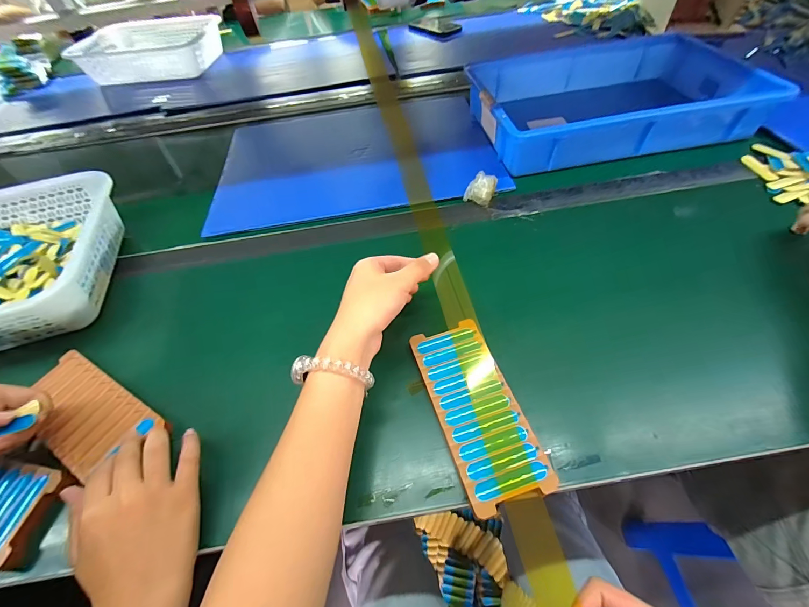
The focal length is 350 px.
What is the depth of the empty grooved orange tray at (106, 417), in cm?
35.0
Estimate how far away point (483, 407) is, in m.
0.326
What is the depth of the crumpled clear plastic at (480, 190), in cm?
51.6
